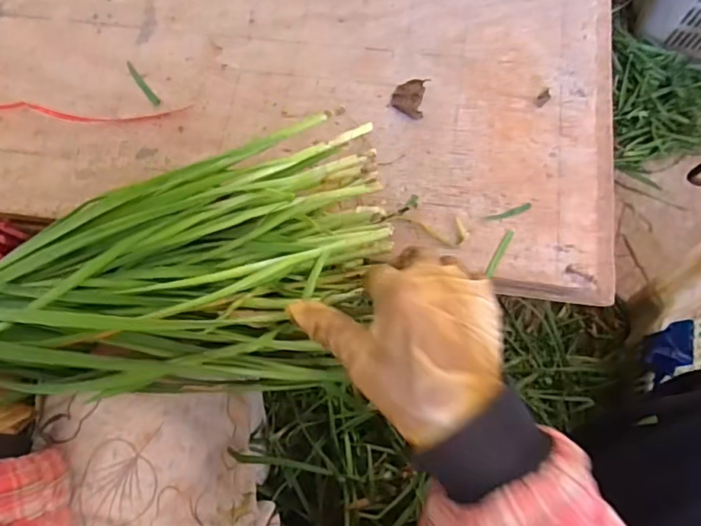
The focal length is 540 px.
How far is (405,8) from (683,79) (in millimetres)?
632

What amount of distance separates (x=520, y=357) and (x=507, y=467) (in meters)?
0.50

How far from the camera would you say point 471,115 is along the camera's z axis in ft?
1.53

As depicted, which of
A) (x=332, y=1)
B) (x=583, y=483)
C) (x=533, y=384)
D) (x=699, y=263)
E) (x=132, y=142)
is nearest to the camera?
(x=583, y=483)

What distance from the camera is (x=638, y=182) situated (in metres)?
0.87

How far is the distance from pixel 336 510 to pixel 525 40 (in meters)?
0.51

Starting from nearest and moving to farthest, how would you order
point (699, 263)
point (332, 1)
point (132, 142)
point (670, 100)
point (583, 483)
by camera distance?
point (583, 483) → point (132, 142) → point (332, 1) → point (699, 263) → point (670, 100)

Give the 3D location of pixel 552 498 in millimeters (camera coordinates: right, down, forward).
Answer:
(90, 105, 245)

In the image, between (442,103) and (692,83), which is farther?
(692,83)

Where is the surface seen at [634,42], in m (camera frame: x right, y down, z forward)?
(0.472, -0.367, 0.916)

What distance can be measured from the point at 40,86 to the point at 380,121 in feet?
1.01

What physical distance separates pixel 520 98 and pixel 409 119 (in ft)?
0.32

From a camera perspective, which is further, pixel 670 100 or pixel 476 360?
pixel 670 100

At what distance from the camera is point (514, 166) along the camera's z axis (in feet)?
1.47

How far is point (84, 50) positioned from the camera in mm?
499

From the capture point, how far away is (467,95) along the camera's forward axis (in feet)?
1.55

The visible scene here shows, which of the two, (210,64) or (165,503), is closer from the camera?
(165,503)

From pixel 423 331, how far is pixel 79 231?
8.28 inches

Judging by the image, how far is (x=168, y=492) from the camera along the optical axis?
36.4 cm

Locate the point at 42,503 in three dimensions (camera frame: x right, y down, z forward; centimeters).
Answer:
(-18.3, 14.3, 32.0)

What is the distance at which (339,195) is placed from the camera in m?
0.35

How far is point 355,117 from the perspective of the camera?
0.47 meters

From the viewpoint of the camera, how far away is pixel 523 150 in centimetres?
45.4
